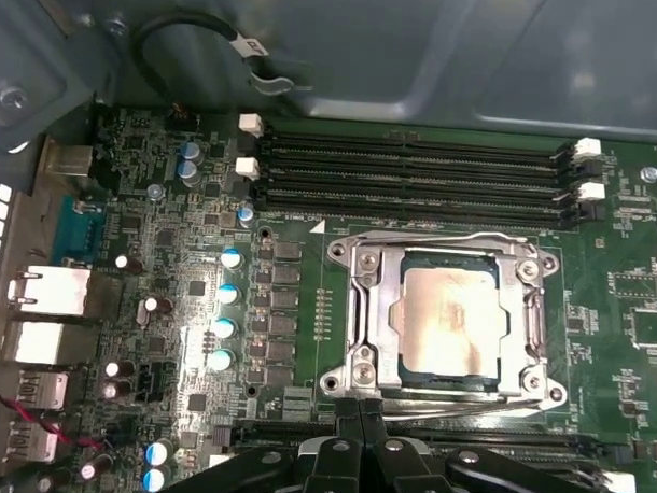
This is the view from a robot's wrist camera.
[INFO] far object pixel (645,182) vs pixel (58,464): pixel (645,182)
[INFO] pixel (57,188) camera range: 17.0 cm
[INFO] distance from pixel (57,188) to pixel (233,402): 11.0 cm
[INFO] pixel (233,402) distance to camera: 17.1 cm
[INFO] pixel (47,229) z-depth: 16.5 cm
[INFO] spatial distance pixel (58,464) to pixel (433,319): 15.4 cm
